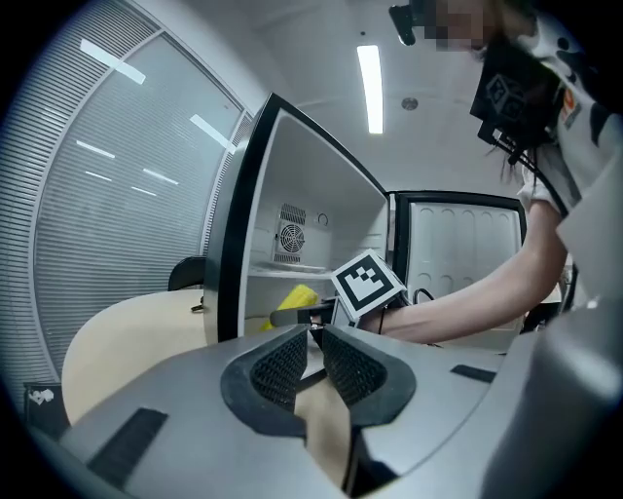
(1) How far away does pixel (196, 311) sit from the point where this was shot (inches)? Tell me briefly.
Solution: 17.1 in or so.
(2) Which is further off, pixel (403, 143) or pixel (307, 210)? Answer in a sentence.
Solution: The farther one is pixel (403, 143).
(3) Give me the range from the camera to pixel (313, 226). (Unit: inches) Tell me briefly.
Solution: Approximately 18.6 in.
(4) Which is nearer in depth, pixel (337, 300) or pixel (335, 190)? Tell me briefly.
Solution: Should be pixel (337, 300).
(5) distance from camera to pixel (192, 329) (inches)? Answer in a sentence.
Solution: The camera is 12.6 in from pixel (192, 329).
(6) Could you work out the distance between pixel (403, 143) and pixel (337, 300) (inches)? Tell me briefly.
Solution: About 129.4 in.
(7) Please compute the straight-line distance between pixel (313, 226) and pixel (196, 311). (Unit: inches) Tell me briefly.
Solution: Around 20.8 in, point to point.
